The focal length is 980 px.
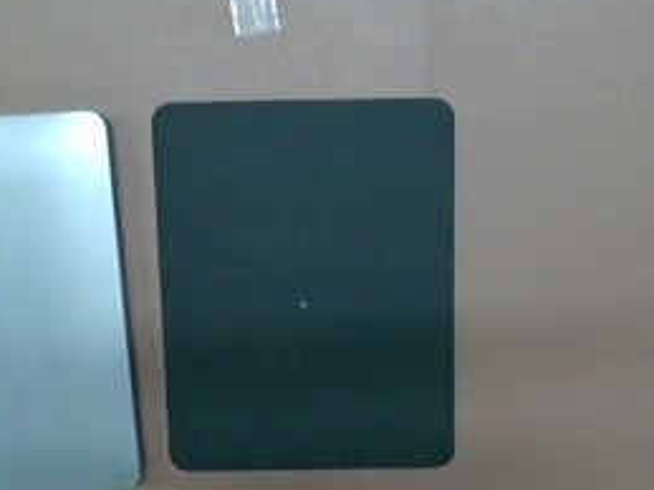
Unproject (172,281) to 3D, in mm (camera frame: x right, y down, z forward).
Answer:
(-85, 21, 546)

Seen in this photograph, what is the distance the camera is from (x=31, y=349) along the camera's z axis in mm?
545

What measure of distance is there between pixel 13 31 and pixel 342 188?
0.19 metres

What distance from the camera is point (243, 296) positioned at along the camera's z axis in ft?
1.79

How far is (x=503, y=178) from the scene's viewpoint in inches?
21.05

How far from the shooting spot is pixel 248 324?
547mm

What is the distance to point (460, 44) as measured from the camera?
1.730 ft

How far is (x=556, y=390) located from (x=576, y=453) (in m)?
0.04

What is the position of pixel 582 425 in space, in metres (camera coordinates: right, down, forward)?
(0.146, 0.104, 0.550)

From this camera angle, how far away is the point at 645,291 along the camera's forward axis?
540mm

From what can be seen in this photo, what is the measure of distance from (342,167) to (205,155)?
0.07m

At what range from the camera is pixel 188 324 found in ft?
1.80

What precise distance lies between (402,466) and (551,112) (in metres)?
0.21

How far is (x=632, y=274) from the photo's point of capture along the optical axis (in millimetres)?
539

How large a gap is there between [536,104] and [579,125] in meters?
0.03

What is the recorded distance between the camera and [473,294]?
54.3 cm

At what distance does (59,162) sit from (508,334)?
0.861ft

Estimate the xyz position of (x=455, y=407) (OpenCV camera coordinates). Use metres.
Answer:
(0.074, 0.093, 0.551)
